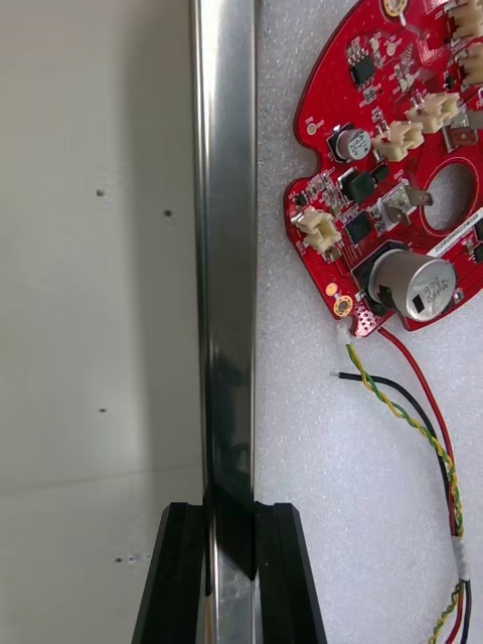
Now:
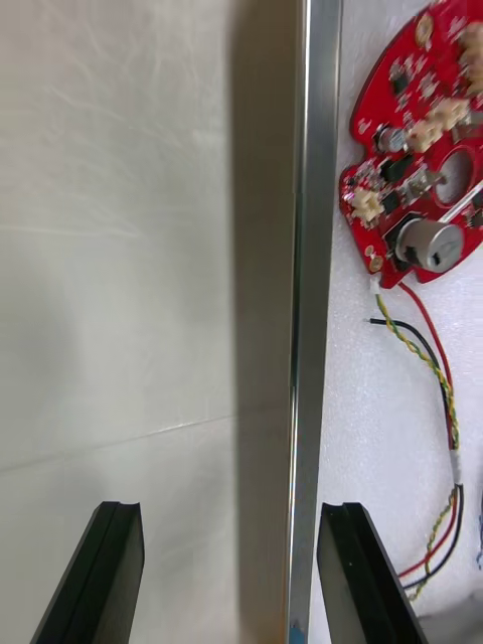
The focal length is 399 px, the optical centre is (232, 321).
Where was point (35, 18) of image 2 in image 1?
out of view
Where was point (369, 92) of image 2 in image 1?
moved
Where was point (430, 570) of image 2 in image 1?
out of view
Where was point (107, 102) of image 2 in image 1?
out of view
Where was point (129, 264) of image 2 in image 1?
out of view
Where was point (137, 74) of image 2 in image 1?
out of view
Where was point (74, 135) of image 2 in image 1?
out of view
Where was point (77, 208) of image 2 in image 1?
out of view
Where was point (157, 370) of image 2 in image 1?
out of view
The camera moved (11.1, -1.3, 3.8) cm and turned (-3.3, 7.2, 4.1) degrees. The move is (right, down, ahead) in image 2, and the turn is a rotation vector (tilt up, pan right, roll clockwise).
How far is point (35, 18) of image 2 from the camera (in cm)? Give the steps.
In image 1: out of view, so can't triangulate
Depth by eye: about 9.1 cm
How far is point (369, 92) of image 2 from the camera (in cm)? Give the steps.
In image 1: it moved, so can't triangulate
Depth by eye: about 11.7 cm
